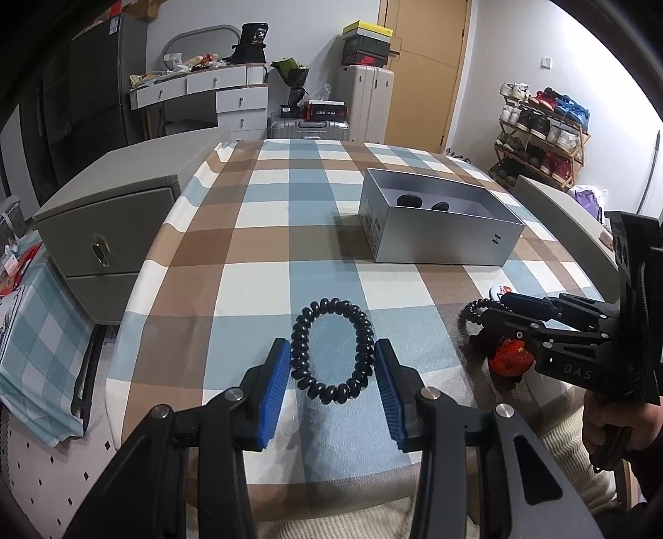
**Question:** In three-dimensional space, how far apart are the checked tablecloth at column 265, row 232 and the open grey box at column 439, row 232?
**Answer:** 18.2 cm.

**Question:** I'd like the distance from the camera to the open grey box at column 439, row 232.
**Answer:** 22.9 cm.

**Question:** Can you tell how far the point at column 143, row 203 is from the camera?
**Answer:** 29.2 cm.

